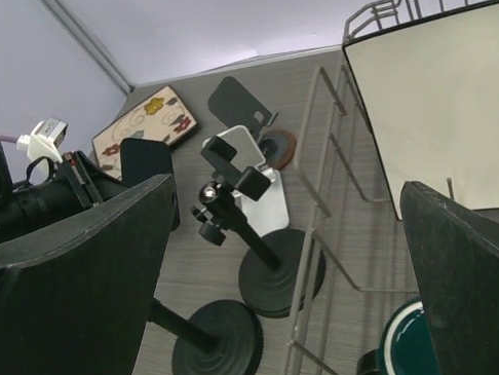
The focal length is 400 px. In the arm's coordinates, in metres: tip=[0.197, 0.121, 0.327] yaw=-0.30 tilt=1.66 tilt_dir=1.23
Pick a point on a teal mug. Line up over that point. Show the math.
Teal mug: at (405, 363)
Going straight down, the gripper lands at: (401, 353)
Gap right in the image ≈ 0.001 m
Gap up in the image ≈ -0.006 m
Image right, in the arm's axes = (cos(yaw), sin(yaw)) = (cos(-0.30), sin(-0.30)) = (0.955, -0.296)
Image up, in the arm's axes = (-sin(yaw), cos(yaw)) = (0.296, 0.955)
Move = gap right * image right + gap up * image up = 0.001 * (0.955, -0.296) + (-0.006) * (0.296, 0.955) = (-0.001, -0.006) m
Target = tip + move = (0.197, 0.121) + (-0.001, -0.006) = (0.196, 0.115) m
Length of the move = sqrt((-0.001)^2 + (-0.006)^2) = 0.006 m
Lined up before the move (within 0.02 m)? 0.006 < 0.02, so yes
